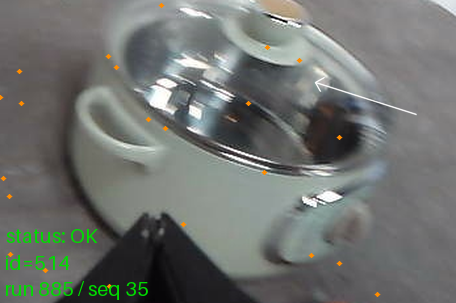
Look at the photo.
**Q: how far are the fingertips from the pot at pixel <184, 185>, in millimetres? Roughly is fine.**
roughly 260mm

